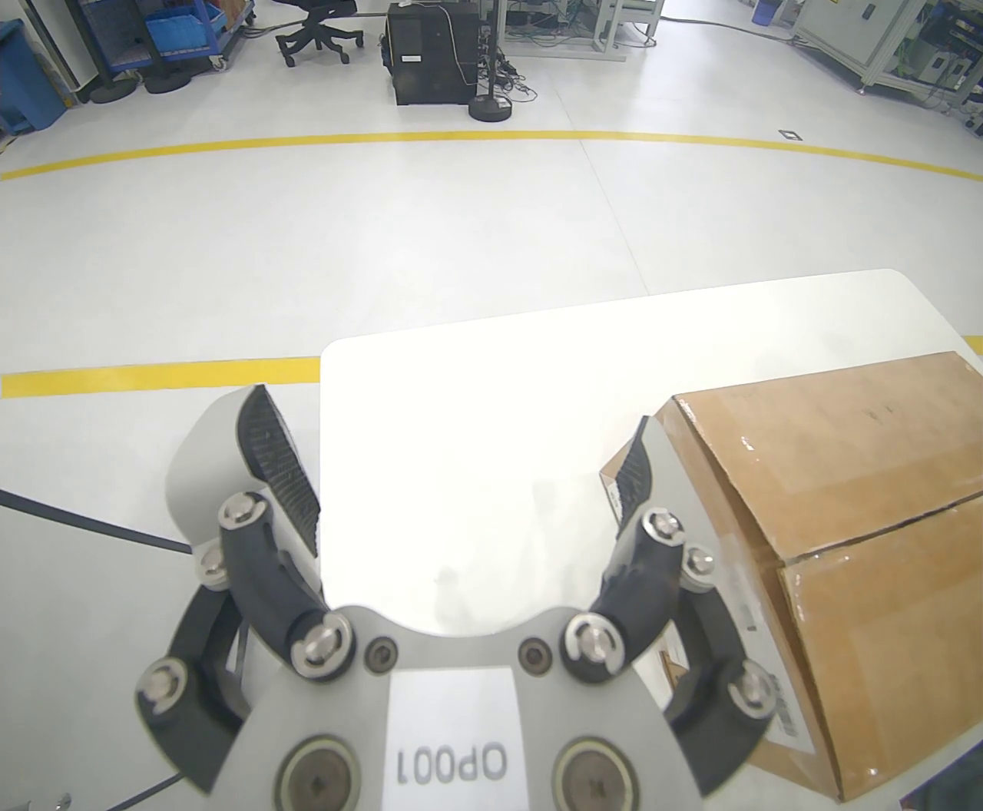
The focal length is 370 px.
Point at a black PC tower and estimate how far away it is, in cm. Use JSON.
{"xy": [431, 38], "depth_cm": 182.1}
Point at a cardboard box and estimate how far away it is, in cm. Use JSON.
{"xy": [838, 491], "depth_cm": 20.8}
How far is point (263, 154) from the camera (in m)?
1.797
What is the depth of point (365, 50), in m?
2.499
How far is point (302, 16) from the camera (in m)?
2.803
